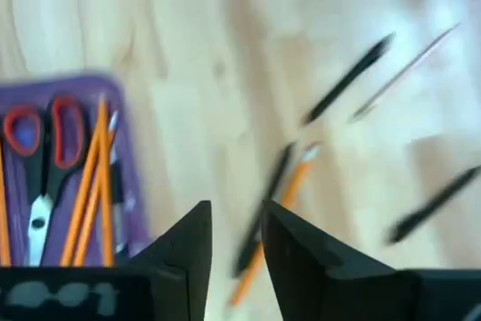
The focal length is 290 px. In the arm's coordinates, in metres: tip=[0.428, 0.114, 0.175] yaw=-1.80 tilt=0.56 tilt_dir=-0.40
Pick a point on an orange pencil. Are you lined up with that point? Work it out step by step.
Orange pencil: pixel (311, 152)
Where the gripper would land: (205, 220)
Gap right in the image: about 0.112 m
Gap up in the image: about 0.069 m
Image right, in the arm's axes = (cos(yaw), sin(yaw)) = (cos(-1.80), sin(-1.80)) = (-0.227, -0.974)
Image up, in the arm's axes = (-sin(yaw), cos(yaw)) = (0.974, -0.227)
Move = gap right * image right + gap up * image up = 0.112 * (-0.227, -0.974) + 0.069 * (0.974, -0.227) = (0.042, -0.125) m
Goal = tip + move = (0.428, 0.114) + (0.042, -0.125) = (0.470, -0.011) m
Length of the move = sqrt(0.042^2 + (-0.125)^2) = 0.132 m
Lined up (within 0.02 m)? 0.132 >= 0.02, so no
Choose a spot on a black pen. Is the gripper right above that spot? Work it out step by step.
Black pen: pixel (380, 48)
Where the gripper would land: (205, 220)
Gap right in the image: about 0.201 m
Gap up in the image: about 0.192 m
Image right, in the arm's axes = (cos(yaw), sin(yaw)) = (cos(-1.80), sin(-1.80)) = (-0.227, -0.974)
Image up, in the arm's axes = (-sin(yaw), cos(yaw)) = (0.974, -0.227)
Move = gap right * image right + gap up * image up = 0.201 * (-0.227, -0.974) + 0.192 * (0.974, -0.227) = (0.141, -0.239) m
Goal = tip + move = (0.428, 0.114) + (0.141, -0.239) = (0.569, -0.125) m
Length of the move = sqrt(0.141^2 + (-0.239)^2) = 0.277 m
Lined up (within 0.02 m)? 0.277 >= 0.02, so no
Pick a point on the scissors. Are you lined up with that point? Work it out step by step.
Scissors: pixel (49, 169)
Where the gripper would land: (205, 220)
Gap right in the image: about -0.140 m
Gap up in the image: about 0.043 m
Image right, in the arm's axes = (cos(yaw), sin(yaw)) = (cos(-1.80), sin(-1.80)) = (-0.227, -0.974)
Image up, in the arm's axes = (-sin(yaw), cos(yaw)) = (0.974, -0.227)
Move = gap right * image right + gap up * image up = -0.140 * (-0.227, -0.974) + 0.043 * (0.974, -0.227) = (0.074, 0.127) m
Goal = tip + move = (0.428, 0.114) + (0.074, 0.127) = (0.502, 0.241) m
Length of the move = sqrt(0.074^2 + 0.127^2) = 0.147 m
Lined up (within 0.02 m)? 0.147 >= 0.02, so no
